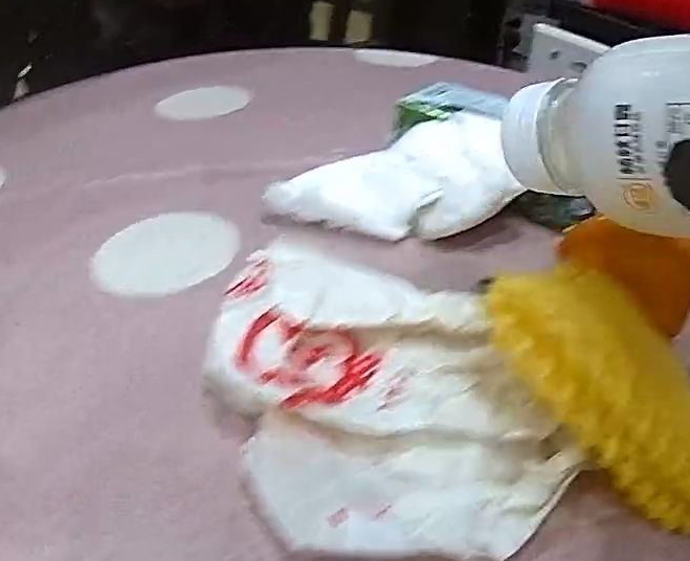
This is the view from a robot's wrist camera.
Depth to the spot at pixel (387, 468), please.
6.8 in
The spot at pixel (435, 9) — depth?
48.6 in
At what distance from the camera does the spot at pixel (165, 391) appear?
8.8 in
